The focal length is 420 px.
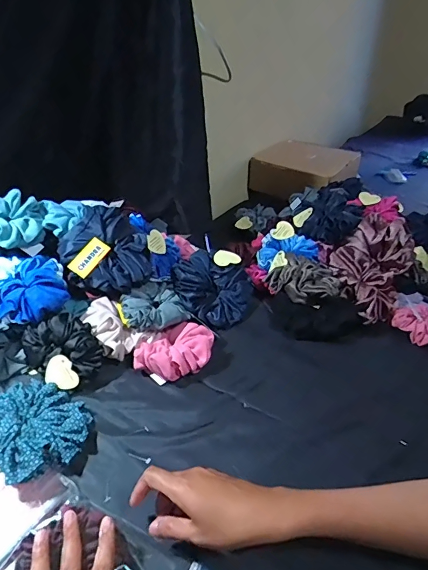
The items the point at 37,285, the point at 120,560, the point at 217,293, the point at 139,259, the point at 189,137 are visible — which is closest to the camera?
the point at 120,560

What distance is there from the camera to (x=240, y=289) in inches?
27.30

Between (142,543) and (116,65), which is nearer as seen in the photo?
(142,543)

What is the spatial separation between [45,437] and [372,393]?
41.8cm

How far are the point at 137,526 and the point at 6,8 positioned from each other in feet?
2.505

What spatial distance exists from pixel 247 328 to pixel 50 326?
0.969 feet

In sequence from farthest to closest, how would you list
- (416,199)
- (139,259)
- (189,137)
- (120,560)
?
1. (416,199)
2. (189,137)
3. (139,259)
4. (120,560)

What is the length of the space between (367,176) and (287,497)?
143.0 centimetres

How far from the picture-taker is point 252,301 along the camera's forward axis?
69.8 centimetres

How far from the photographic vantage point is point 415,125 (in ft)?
6.959

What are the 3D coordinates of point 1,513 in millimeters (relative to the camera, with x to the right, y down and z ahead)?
(-224, 242, 439)

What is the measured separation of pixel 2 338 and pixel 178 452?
0.291m

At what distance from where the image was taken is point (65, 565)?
1.195ft

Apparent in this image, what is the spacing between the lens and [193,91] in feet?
2.464

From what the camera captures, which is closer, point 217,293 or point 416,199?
point 217,293

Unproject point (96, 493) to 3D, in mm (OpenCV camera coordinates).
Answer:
(-128, 229, 455)

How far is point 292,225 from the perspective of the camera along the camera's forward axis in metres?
0.832

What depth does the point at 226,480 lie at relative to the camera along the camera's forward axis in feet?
1.260

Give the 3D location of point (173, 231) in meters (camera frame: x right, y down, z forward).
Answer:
(-0.092, -0.121, 0.934)

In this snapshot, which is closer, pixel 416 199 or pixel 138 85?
pixel 138 85

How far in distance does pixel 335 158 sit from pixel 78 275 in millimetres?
969

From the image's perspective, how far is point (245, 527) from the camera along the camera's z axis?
353mm

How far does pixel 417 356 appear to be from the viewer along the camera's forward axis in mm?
618
